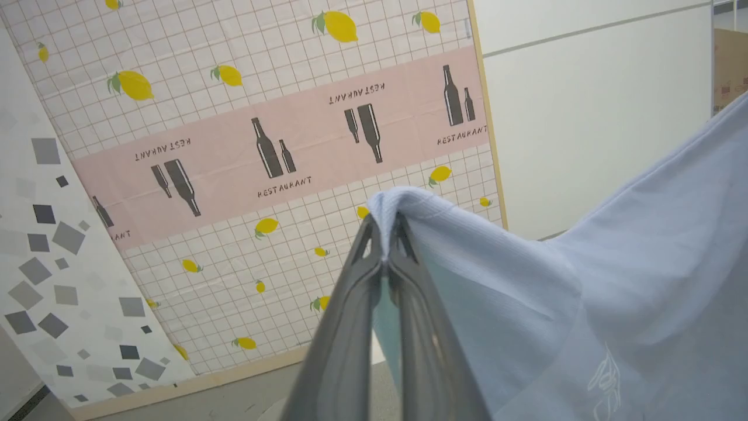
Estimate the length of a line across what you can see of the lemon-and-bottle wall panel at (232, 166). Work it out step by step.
True span ≈ 121.7 cm
Edges: (89, 191), (484, 123)
Span in the image = √((484 - 89)² + (191 - 123)²) = 401 px
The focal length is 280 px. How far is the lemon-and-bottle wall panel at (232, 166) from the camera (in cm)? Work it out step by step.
Distance from the camera = focal length · true span / span in the image = 280 · 121.7 / 401 = 85.0 cm
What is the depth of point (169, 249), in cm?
88.0
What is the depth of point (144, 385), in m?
1.00
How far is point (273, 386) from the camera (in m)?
0.99
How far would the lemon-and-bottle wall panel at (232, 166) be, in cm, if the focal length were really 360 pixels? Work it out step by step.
Distance from the camera = focal length · true span / span in the image = 360 · 121.7 / 401 = 109.3 cm
